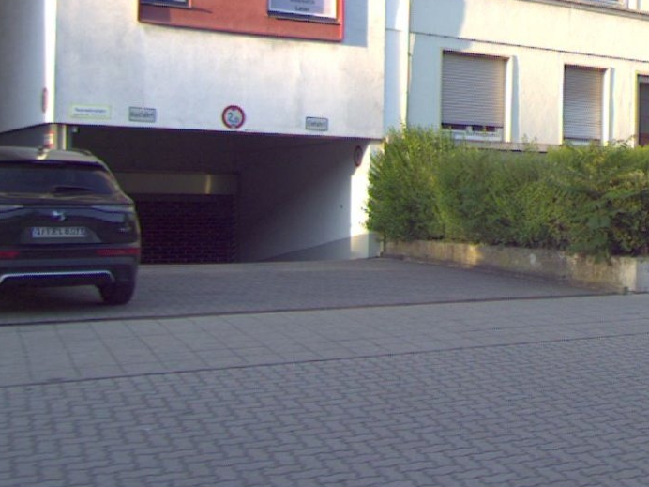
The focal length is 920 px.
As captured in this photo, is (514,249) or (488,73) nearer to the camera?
(514,249)

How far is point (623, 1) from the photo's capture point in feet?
65.7

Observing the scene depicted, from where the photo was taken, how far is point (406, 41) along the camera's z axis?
17.9m

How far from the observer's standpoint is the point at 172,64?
1647 centimetres

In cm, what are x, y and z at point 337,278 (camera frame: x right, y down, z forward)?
(20, 45, 1285)

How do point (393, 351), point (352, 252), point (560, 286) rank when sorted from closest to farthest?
point (393, 351) → point (560, 286) → point (352, 252)

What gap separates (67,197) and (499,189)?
6799 millimetres

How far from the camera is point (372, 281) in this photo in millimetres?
12332

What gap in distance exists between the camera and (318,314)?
952 centimetres

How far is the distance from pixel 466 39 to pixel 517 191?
5.62 meters

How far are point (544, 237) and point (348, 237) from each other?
18.5 ft

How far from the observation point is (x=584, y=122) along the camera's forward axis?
65.1 feet

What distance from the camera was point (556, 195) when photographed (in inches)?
509

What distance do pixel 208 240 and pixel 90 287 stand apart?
13.0 m

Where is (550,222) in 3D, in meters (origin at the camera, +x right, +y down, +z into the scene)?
(3.31, -0.29, 13.25)

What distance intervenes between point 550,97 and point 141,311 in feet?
39.8

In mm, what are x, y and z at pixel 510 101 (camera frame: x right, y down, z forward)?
(3874, -2848, 18862)

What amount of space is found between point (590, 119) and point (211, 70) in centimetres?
844

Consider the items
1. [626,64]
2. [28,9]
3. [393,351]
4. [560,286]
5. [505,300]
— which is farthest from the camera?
[626,64]

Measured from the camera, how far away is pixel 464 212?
1494cm

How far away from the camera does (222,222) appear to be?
24956 mm

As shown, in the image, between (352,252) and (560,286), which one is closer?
(560,286)

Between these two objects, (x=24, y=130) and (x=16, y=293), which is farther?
(x=24, y=130)
